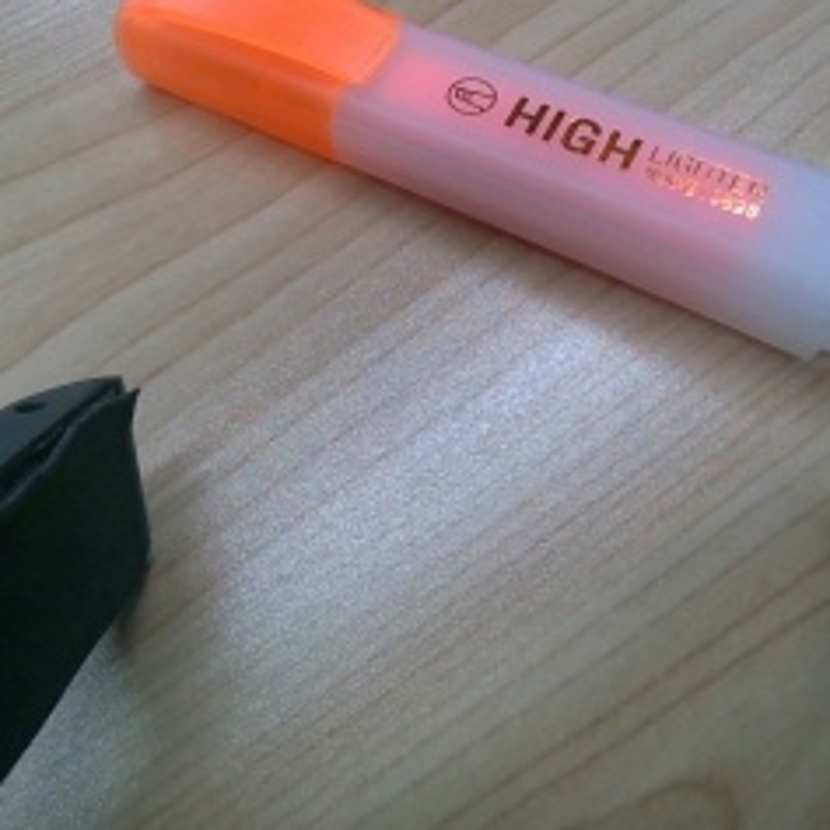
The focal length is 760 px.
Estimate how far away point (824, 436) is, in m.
0.10
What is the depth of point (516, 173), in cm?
10.3
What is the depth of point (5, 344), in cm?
10.6
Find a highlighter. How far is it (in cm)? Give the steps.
Pixel: (744, 236)
Edge pixels: (490, 222), (544, 73)
Span in the image = sqrt((544 - 490)^2 + (222 - 73)^2) = 158 px
Actual span ≈ 2.2 cm
Distance from the camera = focal length * actual span / span in the image = 760 * 2.2 / 158 = 10.6 cm
